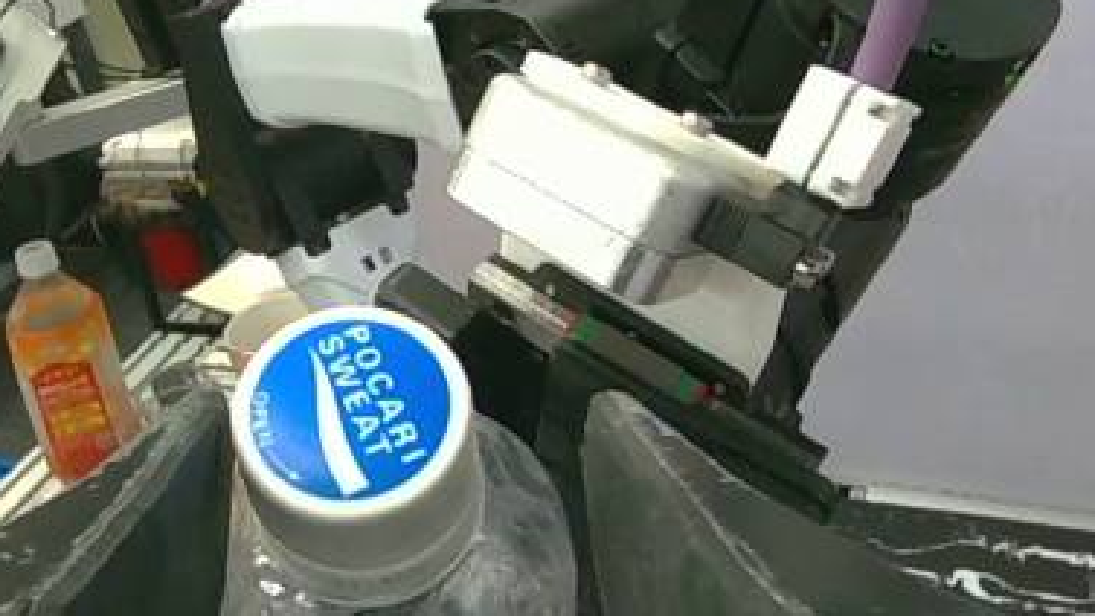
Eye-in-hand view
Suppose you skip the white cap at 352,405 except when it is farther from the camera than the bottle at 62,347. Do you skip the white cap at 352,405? yes
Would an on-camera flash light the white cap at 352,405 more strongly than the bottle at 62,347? yes
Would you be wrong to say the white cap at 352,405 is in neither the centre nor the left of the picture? yes
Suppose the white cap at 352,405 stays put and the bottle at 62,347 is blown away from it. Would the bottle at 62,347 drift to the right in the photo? no
